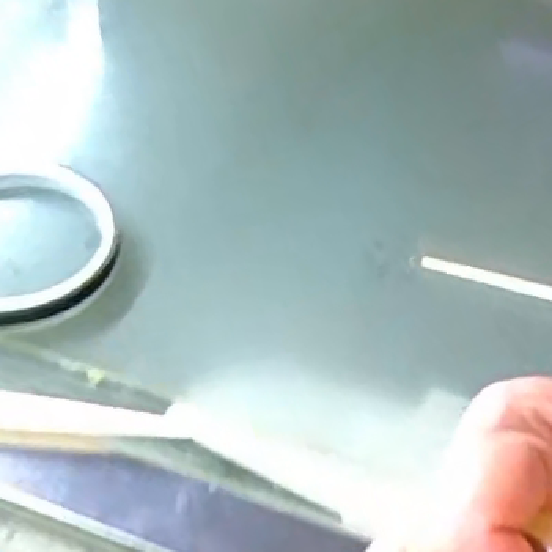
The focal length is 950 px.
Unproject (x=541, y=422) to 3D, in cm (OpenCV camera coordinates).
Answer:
(5.2, 2.9, 18.7)

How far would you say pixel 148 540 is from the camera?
0.933 ft

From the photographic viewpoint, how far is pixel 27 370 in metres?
0.336

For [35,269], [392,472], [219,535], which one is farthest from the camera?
[35,269]

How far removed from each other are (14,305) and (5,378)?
0.027m

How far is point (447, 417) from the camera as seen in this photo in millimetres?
344

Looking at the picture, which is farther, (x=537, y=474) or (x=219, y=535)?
(x=219, y=535)

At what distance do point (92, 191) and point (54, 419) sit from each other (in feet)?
0.387

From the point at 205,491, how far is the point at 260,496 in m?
0.018

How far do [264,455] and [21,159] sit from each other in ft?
0.556

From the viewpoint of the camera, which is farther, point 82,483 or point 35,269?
point 35,269

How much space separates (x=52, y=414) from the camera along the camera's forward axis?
30.7cm

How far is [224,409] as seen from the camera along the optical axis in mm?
334

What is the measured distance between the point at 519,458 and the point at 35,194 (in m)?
0.265

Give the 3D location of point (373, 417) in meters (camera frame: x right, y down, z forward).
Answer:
(0.036, 0.052, 0.346)

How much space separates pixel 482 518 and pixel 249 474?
0.150 metres

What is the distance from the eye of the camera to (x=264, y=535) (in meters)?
0.287

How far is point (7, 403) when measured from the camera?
30.9 centimetres

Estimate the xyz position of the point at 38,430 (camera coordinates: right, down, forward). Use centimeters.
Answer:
(-7.8, 5.1, 30.7)

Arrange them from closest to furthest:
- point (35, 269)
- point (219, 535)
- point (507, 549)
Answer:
point (507, 549) → point (219, 535) → point (35, 269)

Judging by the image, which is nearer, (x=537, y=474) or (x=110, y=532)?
(x=537, y=474)

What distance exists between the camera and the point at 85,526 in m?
0.287

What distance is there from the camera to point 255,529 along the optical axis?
0.946 ft
